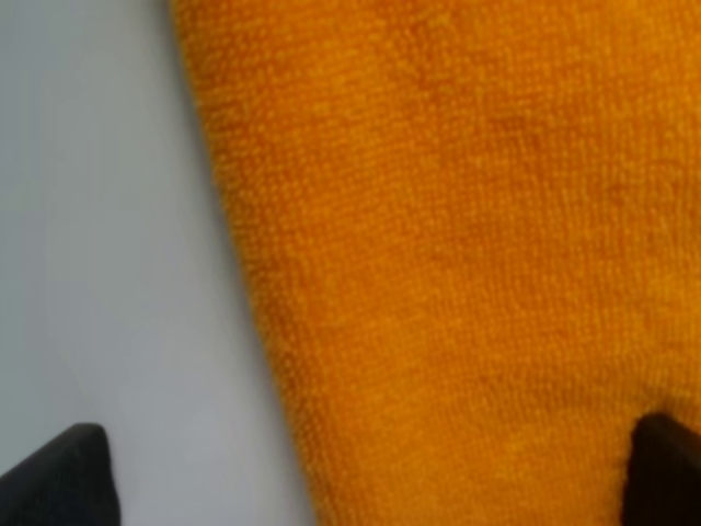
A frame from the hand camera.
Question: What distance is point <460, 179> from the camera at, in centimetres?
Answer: Roughly 10 centimetres.

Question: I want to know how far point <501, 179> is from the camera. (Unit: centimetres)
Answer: I'd say 10 centimetres.

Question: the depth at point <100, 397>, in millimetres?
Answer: 118 millimetres.

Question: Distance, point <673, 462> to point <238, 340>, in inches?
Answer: Approximately 3 inches.

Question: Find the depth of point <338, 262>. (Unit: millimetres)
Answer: Roughly 98 millimetres.

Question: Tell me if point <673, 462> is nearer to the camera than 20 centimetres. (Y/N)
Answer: Y

